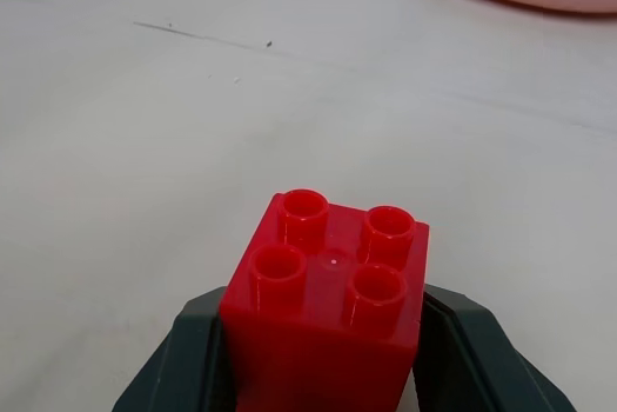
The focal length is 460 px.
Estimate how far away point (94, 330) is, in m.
0.112
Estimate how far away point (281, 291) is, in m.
0.072
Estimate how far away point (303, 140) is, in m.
0.171
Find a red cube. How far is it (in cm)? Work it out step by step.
Location: (320, 307)
Endpoints: (230, 283), (416, 345)
Size in pixels = sqrt((416 - 230)^2 + (345 - 283)^2) = 196 px
Actual size: about 3.2 cm
Distance = focal length * actual size / size in pixels = 460 * 3.2 / 196 = 7.5 cm
